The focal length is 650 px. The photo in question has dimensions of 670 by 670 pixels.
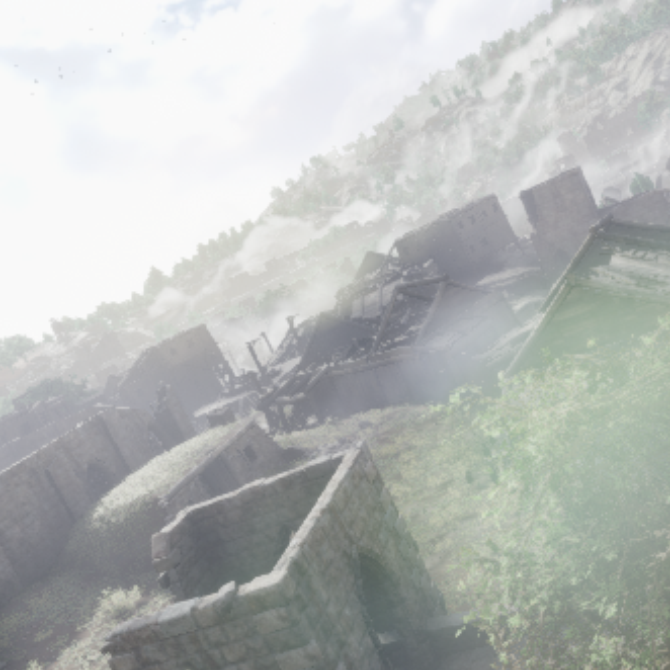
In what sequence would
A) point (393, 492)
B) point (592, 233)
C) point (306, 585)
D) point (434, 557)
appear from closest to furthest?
point (306, 585), point (434, 557), point (393, 492), point (592, 233)

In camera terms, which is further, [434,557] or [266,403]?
[266,403]

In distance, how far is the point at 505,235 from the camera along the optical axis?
7285cm

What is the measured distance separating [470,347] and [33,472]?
2519cm

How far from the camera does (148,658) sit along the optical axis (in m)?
13.0

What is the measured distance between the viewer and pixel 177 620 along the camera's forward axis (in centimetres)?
1254

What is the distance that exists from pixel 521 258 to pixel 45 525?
161 feet

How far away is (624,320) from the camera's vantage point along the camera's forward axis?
24.6 metres

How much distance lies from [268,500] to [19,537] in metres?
18.9

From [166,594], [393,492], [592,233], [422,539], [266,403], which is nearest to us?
[422,539]

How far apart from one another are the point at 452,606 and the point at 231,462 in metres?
16.3

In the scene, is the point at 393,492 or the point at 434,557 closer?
the point at 434,557

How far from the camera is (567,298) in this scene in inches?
994

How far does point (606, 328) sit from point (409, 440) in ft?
41.5

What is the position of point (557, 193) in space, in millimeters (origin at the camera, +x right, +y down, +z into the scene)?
(19791, -12523, 55173)

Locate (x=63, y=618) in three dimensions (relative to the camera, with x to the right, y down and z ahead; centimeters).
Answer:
(-1043, 1101, 2678)

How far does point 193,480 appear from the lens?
30221 mm

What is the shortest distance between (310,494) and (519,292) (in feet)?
145

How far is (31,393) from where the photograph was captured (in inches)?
3156

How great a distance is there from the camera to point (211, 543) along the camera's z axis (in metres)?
19.0

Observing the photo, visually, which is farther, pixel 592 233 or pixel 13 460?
pixel 13 460

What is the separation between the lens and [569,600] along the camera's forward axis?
3.92 metres

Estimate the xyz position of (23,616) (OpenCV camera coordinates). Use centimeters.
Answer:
(-1204, 1096, 2698)
